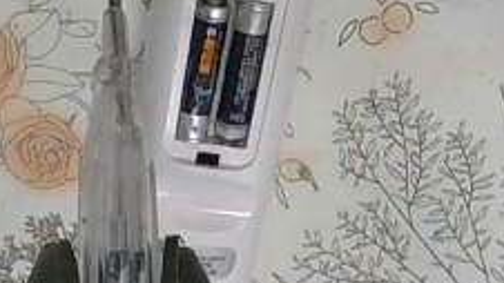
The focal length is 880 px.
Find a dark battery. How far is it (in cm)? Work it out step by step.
Position in the image: (253, 16)
Edge pixels: (230, 142), (256, 0)
Size in pixels = √((256 − 230)² + (142 − 0)²) = 144 px
Real size ≈ 4.3 cm
Distance = focal length × real size / size in pixels = 880 × 4.3 / 144 = 26.3 cm
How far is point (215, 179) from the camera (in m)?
0.264
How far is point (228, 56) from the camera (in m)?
0.251
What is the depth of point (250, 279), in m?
0.295
